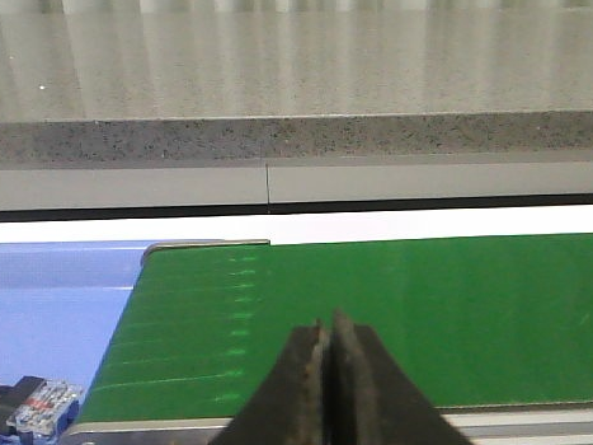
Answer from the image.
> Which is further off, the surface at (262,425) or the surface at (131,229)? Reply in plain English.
The farther one is the surface at (131,229).
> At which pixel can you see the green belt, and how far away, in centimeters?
(428,315), 32.3 centimeters
